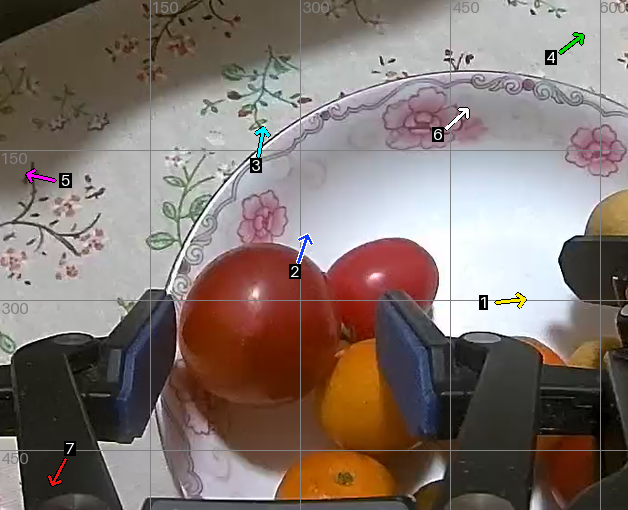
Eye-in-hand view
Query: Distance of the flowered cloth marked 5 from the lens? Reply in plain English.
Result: The camera is separated from the flowered cloth marked 5 by 0.258 m.
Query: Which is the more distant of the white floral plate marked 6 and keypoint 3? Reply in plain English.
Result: Comparing the white floral plate marked 6 with keypoint 3, the object at greater depth is keypoint 3.
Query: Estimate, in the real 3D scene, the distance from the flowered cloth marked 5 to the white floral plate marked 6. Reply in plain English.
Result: The vector from the flowered cloth marked 5 to the white floral plate marked 6 has a length of 0.171 m.
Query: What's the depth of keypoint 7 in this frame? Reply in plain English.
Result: Looking through the camera, keypoint 7 is about 0.068 m away.
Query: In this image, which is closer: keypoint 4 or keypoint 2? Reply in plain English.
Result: Of the two, keypoint 4 and keypoint 2, the one nearest the camera is keypoint 2.
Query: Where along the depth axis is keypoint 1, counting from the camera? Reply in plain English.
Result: Along the camera's viewing axis, keypoint 1 is 0.212 m out.
